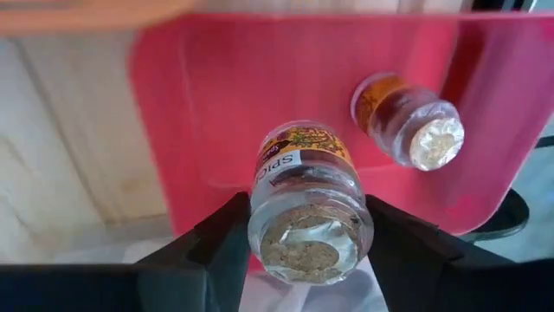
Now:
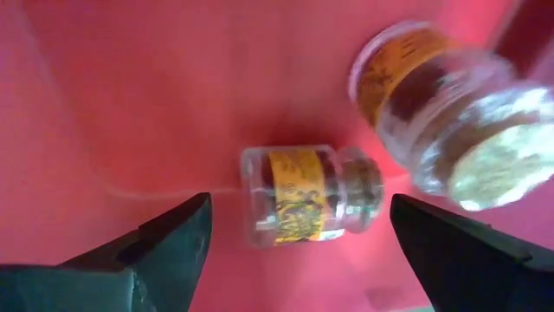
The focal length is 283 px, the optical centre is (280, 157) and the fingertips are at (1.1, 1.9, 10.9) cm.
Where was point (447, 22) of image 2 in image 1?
[409, 66]
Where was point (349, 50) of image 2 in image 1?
[350, 85]
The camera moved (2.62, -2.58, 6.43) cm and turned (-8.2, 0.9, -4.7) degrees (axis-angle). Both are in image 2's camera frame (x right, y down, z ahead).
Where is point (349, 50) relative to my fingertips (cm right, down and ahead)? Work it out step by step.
In image 1: (350, 85)
Lens distortion: small
Corrected for the turn = (350, 85) rotated by (8.2, -0.9, 4.7) degrees = (356, 47)
Shift in x = 356 - 349 = 7 px, too small to triangulate
Depth ≈ 10.3 cm
Right of the camera = (x - centre x) * depth / focal length = (349 - 280) * 10.3 / 283 = 2.5 cm
Down from the camera = (y - centre y) * depth / focal length = (50 - 157) * 10.3 / 283 = -3.9 cm
Offset = (right, down, depth) - fingertips = (2.5, -3.9, 10.3) - (1.1, 1.9, 10.9) = (1.4, -5.8, -0.6) cm
Between the fingers? no
